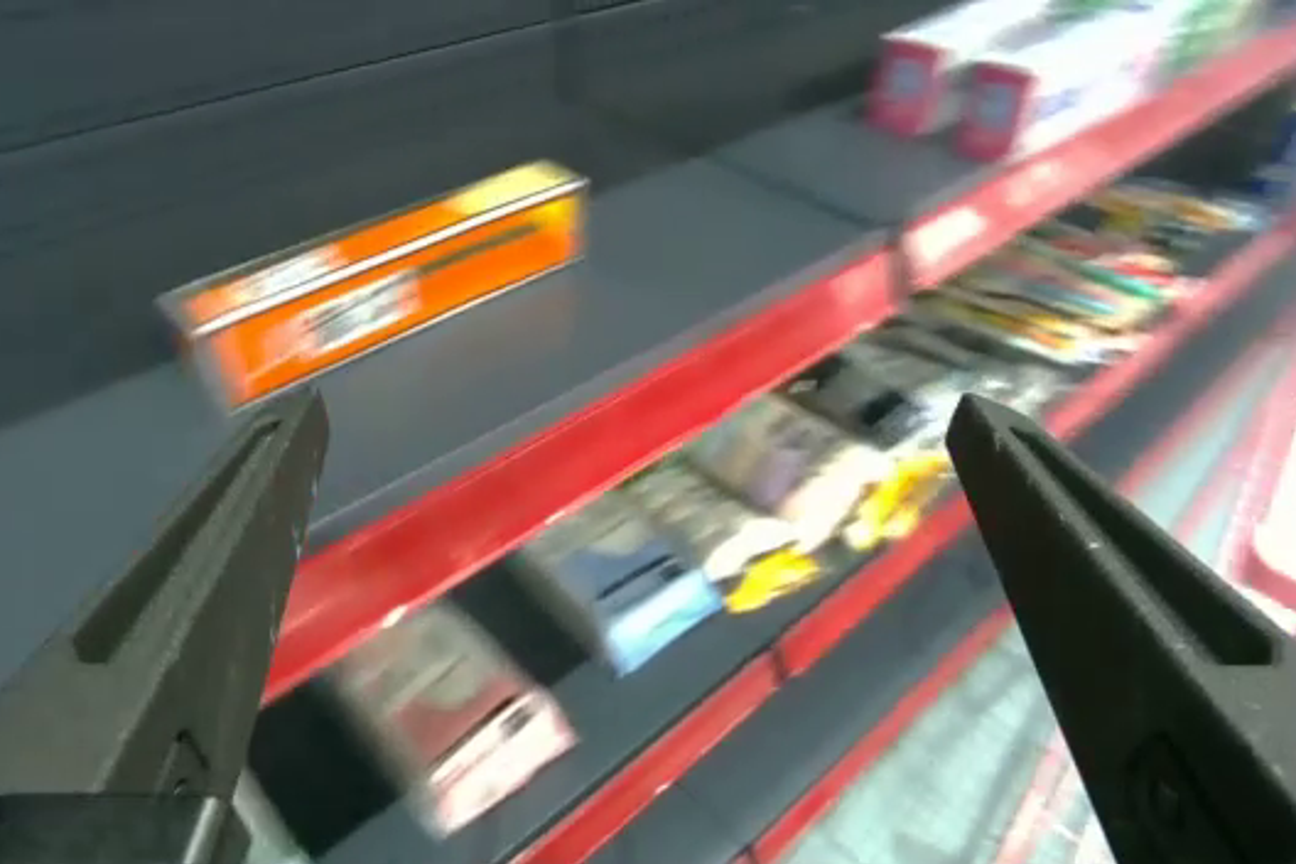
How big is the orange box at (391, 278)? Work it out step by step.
Real span ≈ 19.6 cm
Opposite edges: (195, 353), (583, 207)
Span in pixels = √((583 − 195)² + (353 − 207)²) = 415 px
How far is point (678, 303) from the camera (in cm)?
39.6
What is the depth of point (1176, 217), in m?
1.31
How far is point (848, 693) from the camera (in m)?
1.14
